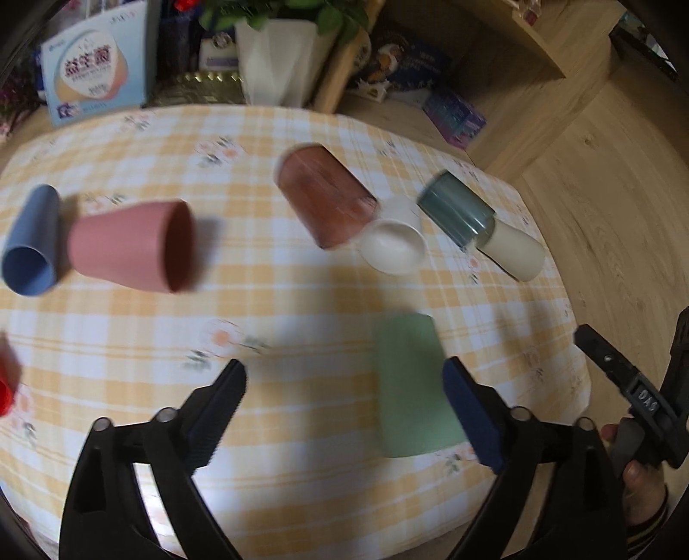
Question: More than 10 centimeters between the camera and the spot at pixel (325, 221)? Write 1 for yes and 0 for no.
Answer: 1

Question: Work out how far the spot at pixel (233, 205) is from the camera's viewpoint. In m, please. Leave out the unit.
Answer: 0.245

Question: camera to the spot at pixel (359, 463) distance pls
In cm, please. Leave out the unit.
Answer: 17.9

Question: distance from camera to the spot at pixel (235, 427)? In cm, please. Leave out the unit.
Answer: 16.3

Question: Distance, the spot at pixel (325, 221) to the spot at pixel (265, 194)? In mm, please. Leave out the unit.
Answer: 96

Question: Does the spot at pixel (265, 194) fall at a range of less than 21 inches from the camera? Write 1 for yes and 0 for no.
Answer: 1

